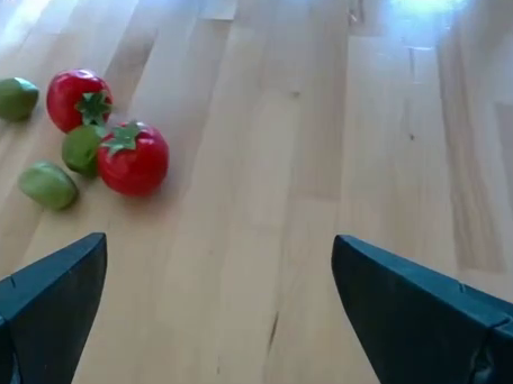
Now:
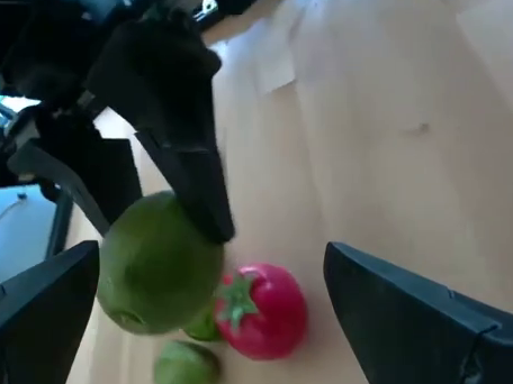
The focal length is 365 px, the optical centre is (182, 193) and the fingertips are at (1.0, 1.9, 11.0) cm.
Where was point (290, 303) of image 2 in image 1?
[158, 158]
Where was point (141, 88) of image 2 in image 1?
out of view
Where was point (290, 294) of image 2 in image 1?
[161, 153]
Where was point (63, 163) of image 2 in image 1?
out of view
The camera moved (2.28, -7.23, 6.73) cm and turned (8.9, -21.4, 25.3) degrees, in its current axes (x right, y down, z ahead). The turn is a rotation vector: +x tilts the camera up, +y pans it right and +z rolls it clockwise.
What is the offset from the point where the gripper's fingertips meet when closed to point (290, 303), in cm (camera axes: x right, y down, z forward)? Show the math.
Match in image 1: (158, 158)
Lens distortion: small
With the camera's turn undone = (158, 158) rotated by (-8.9, 21.4, -25.3) degrees = (293, 197)
Shift in y = 197 - 303 = -106 px
Pixels from centre = 197 - 193 = 4 px
Depth = (focal length * move down - pixels from centre * move ahead) / shift = (365 * (-7.23) - 4 * 6.73) / (-106) = (-2638.95 - 26.92) / (-106) = -2665.87 / (-106) = 25.1 cm
Right of the camera = (x - centre x) * depth / focal length = (290 - 182) * 25.1 / 365 = 7.4 cm
Down from the camera = (y - centre y) * depth / focal length = (303 - 193) * 25.1 / 365 = 7.6 cm
Offset = (right, down, depth) - fingertips = (7.4, 7.6, 25.1) - (1.0, 1.9, 11.0) = (6.4, 5.7, 14.1) cm
If I closed now, would that point be between the fingertips? no
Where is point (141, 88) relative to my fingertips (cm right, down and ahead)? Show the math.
Match in image 1: out of view, so can't triangulate
Depth: about 13.4 cm
Right of the camera = (x - centre x) * depth / focal length = (141 - 182) * 13.4 / 365 = -1.5 cm
Down from the camera = (y - centre y) * depth / focal length = (88 - 193) * 13.4 / 365 = -3.9 cm
Offset = (right, down, depth) - fingertips = (-1.5, -3.9, 13.4) - (1.0, 1.9, 11.0) = (-2.5, -5.8, 2.4) cm
If I closed now, would that point be between the fingertips? no
